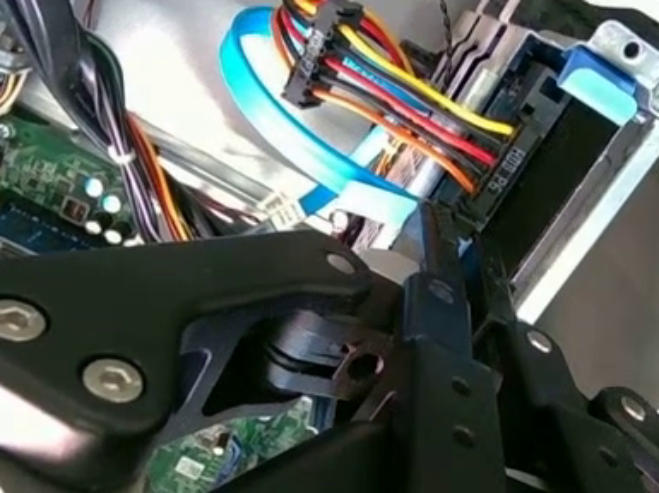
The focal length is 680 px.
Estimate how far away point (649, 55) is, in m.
0.138
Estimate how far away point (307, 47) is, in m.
0.145
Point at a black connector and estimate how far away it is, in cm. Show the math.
Position in the image: (338, 12)
Edge pixels: (293, 105), (345, 1)
Apparent size = sqrt((345 - 293)^2 + (105 - 1)^2) = 116 px
True size: about 2.4 cm
Depth = focal length * true size / apparent size = 680 * 2.4 / 116 = 14.1 cm
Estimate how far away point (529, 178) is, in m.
0.157
